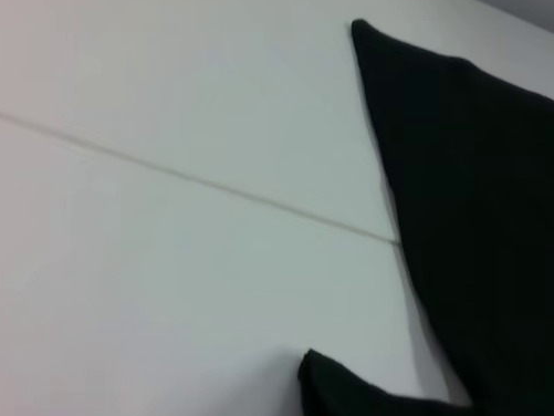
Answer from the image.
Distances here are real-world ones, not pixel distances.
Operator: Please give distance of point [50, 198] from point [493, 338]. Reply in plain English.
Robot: I get 0.230 metres.
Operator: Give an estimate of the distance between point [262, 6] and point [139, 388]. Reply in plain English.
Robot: Around 0.404 metres, point to point.
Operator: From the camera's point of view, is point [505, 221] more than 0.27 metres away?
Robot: Yes
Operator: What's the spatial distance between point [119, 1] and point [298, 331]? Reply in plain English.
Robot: Roughly 0.288 metres.
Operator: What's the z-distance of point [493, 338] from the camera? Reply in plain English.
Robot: Looks like 0.351 metres.
